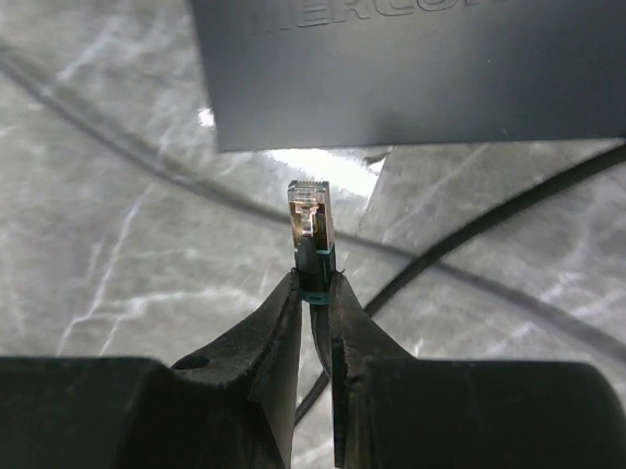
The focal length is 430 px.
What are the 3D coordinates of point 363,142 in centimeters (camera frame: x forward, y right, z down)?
(16.5, 2.0, -3.6)

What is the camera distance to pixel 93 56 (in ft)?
0.717

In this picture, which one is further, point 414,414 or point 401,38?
point 401,38

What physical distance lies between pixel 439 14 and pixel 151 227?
0.621ft

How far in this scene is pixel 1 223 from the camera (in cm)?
29.9

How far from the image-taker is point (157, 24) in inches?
7.86

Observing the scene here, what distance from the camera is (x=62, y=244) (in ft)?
0.936

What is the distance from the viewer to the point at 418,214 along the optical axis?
7.58 inches

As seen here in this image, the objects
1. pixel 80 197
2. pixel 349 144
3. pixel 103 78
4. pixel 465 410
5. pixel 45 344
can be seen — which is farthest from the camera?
pixel 45 344

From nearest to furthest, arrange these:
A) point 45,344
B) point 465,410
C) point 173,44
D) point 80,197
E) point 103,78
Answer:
1. point 465,410
2. point 173,44
3. point 103,78
4. point 80,197
5. point 45,344

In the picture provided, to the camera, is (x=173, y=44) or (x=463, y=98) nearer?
(x=463, y=98)

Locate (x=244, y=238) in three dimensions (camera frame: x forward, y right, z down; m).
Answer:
(0.232, -0.036, 0.002)

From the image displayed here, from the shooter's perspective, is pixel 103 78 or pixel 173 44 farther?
pixel 103 78

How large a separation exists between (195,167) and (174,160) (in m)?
0.013

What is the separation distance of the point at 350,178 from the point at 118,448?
0.173 metres

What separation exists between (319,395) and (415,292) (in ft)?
0.316

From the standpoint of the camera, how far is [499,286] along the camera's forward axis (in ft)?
0.633

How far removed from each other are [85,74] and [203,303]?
0.458ft

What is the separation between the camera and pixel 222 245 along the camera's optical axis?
239 millimetres

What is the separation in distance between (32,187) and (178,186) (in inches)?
4.38

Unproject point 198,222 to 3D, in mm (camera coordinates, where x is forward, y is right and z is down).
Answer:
(238, -62, -7)

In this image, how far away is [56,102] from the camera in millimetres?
239

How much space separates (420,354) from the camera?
0.732ft
